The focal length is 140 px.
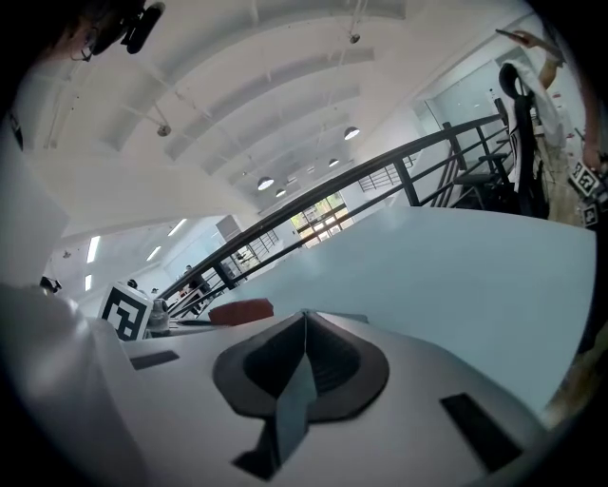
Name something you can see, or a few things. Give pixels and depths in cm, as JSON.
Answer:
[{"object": "cloth", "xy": [239, 311], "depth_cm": 20.7}]

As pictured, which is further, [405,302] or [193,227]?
[193,227]

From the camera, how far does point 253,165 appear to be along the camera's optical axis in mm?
4508

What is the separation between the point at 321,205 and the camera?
7.197 m

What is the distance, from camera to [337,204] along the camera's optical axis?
23.575 ft

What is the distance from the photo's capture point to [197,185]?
330.0 centimetres

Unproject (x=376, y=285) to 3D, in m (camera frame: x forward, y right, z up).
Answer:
(0.249, 0.134, -0.077)

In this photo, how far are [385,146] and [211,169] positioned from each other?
578.7 centimetres

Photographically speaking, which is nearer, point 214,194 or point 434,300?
point 434,300

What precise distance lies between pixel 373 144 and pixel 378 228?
600.0 centimetres

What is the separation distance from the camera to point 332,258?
0.492m

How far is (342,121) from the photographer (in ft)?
13.997

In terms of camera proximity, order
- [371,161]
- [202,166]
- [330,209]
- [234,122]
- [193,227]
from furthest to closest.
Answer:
[330,209]
[193,227]
[202,166]
[234,122]
[371,161]

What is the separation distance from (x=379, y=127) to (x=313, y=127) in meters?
2.275

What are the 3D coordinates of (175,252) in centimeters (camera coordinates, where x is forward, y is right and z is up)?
(510.2, -579.8, -34.1)

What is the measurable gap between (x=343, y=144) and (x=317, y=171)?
171.8 centimetres

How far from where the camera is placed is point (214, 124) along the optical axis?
7.674 ft

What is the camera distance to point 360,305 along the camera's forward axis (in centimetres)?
22.7
